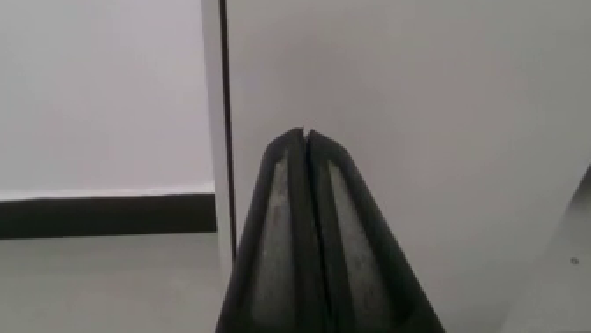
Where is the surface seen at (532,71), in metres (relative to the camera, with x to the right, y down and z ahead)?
(0.139, -0.056, 0.353)

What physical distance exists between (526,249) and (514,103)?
15.7cm

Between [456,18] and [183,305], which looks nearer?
[456,18]

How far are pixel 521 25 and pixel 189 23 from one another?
0.390 metres

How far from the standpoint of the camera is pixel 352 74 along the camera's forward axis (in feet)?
1.102

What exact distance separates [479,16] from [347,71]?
0.076 meters

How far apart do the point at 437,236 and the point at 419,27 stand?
186mm

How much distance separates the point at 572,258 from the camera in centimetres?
65.8

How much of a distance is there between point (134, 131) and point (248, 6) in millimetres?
462

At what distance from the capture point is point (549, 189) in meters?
0.428

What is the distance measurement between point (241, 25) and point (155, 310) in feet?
1.772

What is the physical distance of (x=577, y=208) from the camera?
0.709 m

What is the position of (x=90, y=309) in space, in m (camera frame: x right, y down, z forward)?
(-0.271, 0.188, 0.742)

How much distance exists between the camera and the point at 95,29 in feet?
2.044

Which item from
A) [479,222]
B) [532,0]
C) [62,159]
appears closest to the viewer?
[532,0]

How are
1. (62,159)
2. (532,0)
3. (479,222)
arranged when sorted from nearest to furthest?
1. (532,0)
2. (479,222)
3. (62,159)

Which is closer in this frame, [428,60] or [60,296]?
[428,60]

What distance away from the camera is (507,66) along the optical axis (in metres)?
0.347

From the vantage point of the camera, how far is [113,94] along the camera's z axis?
0.681 metres

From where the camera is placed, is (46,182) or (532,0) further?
(46,182)

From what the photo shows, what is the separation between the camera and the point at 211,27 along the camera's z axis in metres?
0.298

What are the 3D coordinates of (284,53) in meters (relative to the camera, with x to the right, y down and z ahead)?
(-0.007, -0.062, 0.320)

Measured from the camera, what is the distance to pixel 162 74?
26.36 inches
